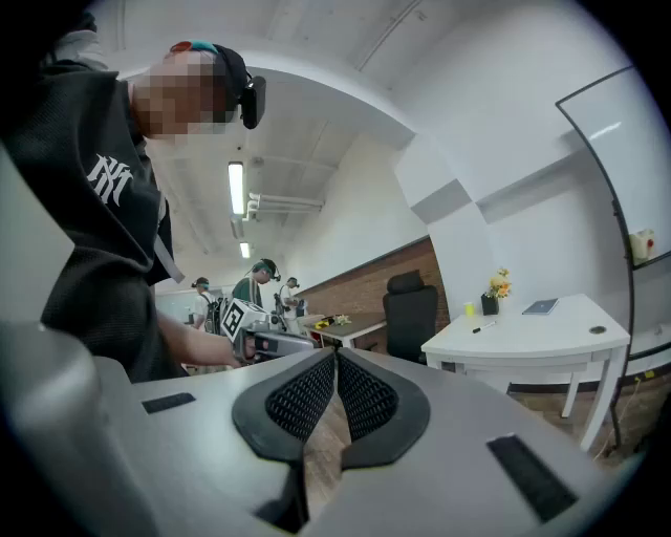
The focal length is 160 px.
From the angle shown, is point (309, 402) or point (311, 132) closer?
point (309, 402)

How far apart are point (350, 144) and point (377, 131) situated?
125.7 centimetres

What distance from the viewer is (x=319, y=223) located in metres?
2.959

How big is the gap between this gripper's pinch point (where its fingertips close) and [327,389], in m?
0.031

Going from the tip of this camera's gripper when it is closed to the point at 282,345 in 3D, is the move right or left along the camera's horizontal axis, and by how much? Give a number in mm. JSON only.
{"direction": "left", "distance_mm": 79}

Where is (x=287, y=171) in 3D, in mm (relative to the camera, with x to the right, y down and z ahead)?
(-816, -1640, 2310)

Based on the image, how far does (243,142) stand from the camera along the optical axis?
1670 mm

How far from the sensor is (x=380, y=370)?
0.077 meters

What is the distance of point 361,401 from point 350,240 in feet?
7.122

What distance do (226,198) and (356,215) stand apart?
2621 mm

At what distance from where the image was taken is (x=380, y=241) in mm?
1729

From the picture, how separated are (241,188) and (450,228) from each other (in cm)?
256.4

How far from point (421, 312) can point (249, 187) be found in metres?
3.101

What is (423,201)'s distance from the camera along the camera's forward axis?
1.033 metres

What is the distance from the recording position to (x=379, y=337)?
201.9cm

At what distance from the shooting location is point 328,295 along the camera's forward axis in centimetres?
317.4

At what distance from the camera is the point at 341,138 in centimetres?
182.3

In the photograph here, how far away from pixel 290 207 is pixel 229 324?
9.091 ft

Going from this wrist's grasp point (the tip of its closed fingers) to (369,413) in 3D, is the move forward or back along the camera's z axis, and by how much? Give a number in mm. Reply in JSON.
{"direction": "back", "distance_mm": 36}

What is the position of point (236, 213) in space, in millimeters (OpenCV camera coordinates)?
(-1766, -1007, 2424)

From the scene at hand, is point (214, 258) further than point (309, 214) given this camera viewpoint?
Yes

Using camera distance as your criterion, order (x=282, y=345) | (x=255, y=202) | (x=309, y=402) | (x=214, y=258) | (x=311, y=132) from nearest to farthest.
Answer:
(x=309, y=402) < (x=282, y=345) < (x=311, y=132) < (x=255, y=202) < (x=214, y=258)

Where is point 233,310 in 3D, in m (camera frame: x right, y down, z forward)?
(-0.200, 0.077, 0.269)

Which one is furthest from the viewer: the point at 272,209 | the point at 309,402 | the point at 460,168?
the point at 272,209

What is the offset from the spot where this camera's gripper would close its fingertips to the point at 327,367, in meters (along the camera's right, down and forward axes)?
(0.000, 0.012, -0.009)

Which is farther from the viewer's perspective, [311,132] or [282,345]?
[311,132]

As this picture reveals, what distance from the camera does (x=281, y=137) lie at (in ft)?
5.562
